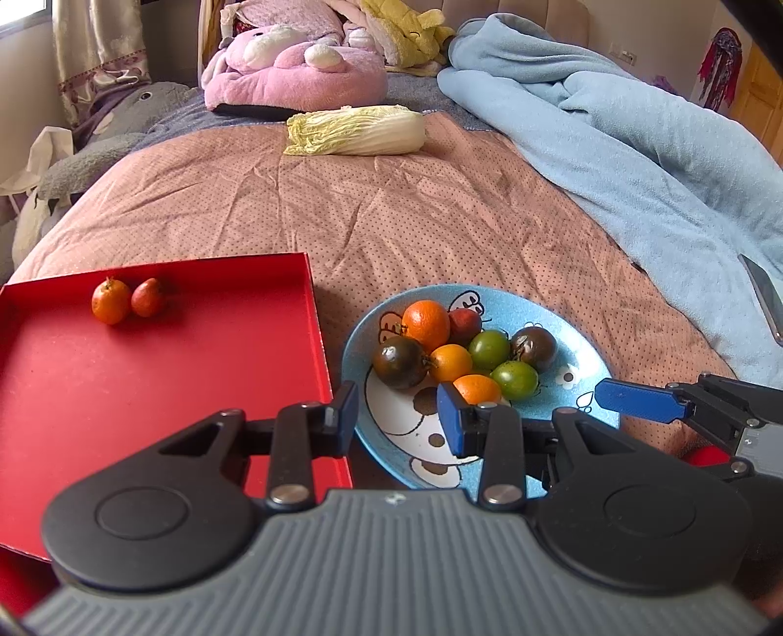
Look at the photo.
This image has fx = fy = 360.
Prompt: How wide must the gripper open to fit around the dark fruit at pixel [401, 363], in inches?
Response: approx. 1.4 in

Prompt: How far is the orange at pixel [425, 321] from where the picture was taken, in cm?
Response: approx. 26.0 cm

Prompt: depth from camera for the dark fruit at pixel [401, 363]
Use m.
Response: approx. 0.238 m

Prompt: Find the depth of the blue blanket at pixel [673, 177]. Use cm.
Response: approx. 41.3 cm

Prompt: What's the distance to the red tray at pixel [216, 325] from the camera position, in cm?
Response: approx. 26.0 cm

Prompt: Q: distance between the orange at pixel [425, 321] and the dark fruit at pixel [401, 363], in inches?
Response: approx. 1.5 in

